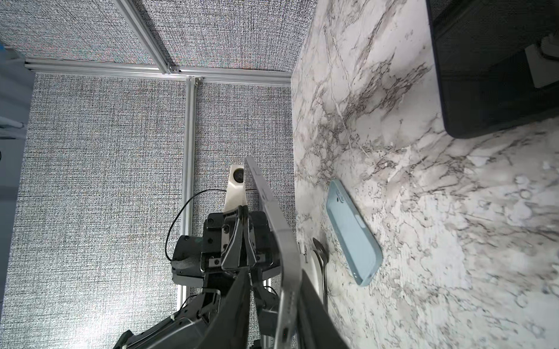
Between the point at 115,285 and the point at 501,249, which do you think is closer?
the point at 501,249

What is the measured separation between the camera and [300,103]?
0.612 m

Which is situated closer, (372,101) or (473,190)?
(473,190)

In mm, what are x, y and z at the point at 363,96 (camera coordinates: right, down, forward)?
(118, -105, 283)

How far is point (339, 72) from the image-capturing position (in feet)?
1.158

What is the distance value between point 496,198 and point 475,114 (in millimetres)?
53

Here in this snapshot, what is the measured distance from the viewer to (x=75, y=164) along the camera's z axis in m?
0.670

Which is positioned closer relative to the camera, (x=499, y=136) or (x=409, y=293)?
(x=499, y=136)

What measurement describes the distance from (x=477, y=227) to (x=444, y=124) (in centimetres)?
7.3

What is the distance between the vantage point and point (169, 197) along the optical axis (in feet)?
2.315

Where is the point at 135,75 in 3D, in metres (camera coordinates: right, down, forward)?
(-0.545, -0.351, 0.716)

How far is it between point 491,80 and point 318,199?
1.184 feet

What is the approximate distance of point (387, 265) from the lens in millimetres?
241

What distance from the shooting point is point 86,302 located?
0.636m

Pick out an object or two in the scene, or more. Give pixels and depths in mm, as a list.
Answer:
- light blue case (354, 236): 308 mm

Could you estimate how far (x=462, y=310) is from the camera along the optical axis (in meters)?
0.160

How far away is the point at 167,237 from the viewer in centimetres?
65.7

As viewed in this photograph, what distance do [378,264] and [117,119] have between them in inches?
35.58
